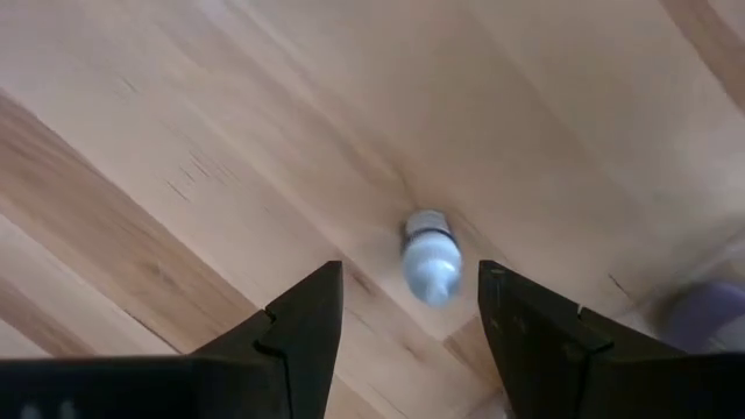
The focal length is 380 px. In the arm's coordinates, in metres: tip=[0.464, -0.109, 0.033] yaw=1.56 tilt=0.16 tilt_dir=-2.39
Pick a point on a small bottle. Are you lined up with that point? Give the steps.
Small bottle: at (433, 261)
Where the gripper would land: (414, 274)
Error right in the image ≈ 0.006 m
Error up in the image ≈ 0.005 m
Image right, in the arm's axes = (cos(yaw), sin(yaw)) = (cos(1.56), sin(1.56)) = (0.011, 1.000)
Image up, in the arm's axes = (-sin(yaw), cos(yaw)) = (-1.000, 0.011)
Move = error right × image right + error up × image up = 0.006 × (0.011, 1.000) + 0.005 × (-1.000, 0.011) = (-0.005, 0.006) m
Goal = tip + move = (0.464, -0.109) + (-0.005, 0.006) = (0.459, -0.103) m
Length of the move = √((-0.005)² + 0.006²) = 0.008 m
Lined up (within 0.02 m)? 0.008 < 0.02, so yes
